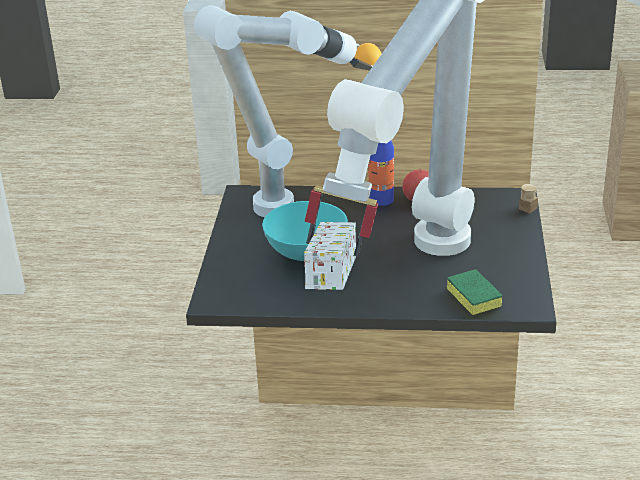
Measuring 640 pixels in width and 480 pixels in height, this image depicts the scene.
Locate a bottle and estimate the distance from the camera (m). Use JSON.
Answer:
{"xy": [382, 174], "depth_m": 2.606}

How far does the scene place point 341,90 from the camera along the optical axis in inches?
79.19

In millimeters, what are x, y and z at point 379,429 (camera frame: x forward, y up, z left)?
(3326, -557, -175)

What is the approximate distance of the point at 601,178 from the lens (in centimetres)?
453.2

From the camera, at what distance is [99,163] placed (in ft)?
15.750

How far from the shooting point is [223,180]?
176.88 inches

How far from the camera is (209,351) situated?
12.048 ft

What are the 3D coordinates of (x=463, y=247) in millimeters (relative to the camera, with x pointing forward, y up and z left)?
(2460, -16, -312)

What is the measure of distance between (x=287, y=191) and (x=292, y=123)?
33.3 centimetres

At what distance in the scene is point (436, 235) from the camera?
2.460 metres

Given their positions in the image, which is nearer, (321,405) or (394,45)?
(394,45)

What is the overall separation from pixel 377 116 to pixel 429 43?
8.90 inches

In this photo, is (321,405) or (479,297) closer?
(479,297)

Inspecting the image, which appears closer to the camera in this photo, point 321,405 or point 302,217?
point 302,217

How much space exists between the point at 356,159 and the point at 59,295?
220.5 centimetres

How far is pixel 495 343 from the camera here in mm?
3250

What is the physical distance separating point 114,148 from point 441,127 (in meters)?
2.821

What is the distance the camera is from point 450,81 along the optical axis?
2.287 metres
